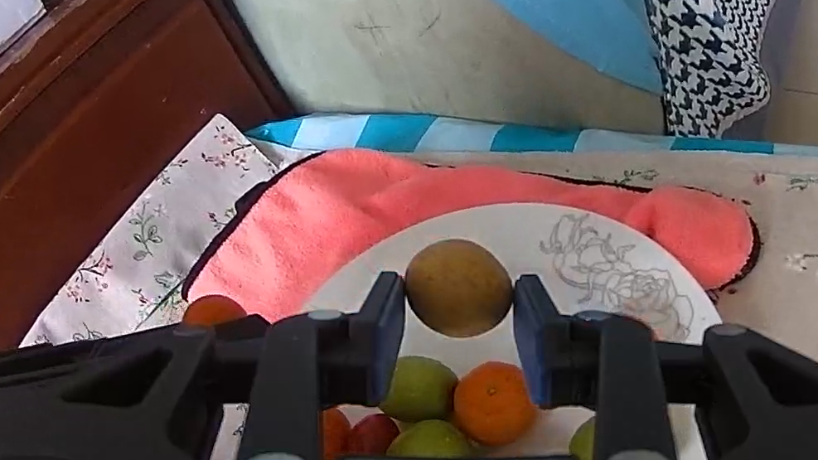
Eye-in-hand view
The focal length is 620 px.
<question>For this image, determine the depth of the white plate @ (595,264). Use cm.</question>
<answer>24.6 centimetres</answer>
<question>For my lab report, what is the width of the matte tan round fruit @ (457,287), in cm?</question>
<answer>2.5 centimetres</answer>
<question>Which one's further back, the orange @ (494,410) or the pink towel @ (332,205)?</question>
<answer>the pink towel</answer>
